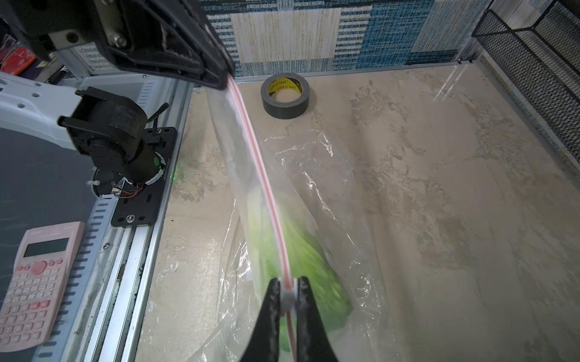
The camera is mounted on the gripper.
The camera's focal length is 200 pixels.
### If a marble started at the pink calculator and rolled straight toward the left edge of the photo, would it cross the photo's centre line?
no

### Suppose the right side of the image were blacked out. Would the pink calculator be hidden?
no

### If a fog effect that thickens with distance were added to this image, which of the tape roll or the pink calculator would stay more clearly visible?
the pink calculator

